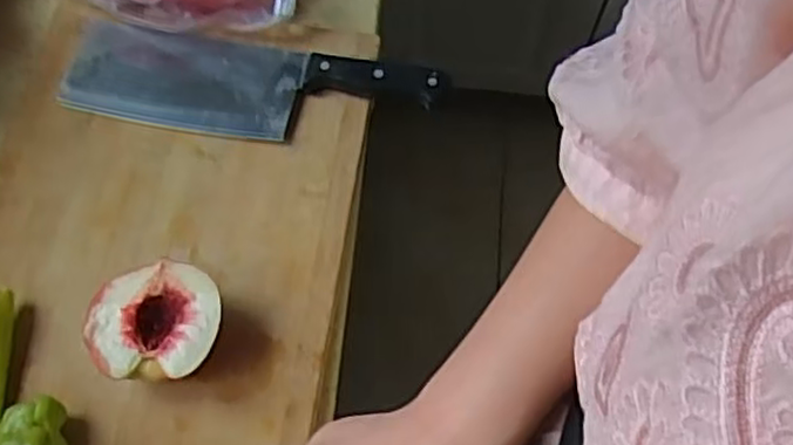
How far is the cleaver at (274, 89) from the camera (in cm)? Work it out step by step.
Endpoints: (74, 55), (431, 106)
True span: about 26.0 cm
Apparent span = sqrt((431 - 74)^2 + (106 - 55)^2) = 361 px
Focal length: about 810 px
Distance from the camera = focal length * true span / apparent span = 810 * 26.0 / 361 = 58.3 cm
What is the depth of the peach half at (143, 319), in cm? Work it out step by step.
Endpoints: (85, 319), (220, 319)
True span: about 8.4 cm
Apparent span = 220 - 85 = 135 px
Distance from the camera = focal length * true span / apparent span = 810 * 8.4 / 135 = 50.4 cm
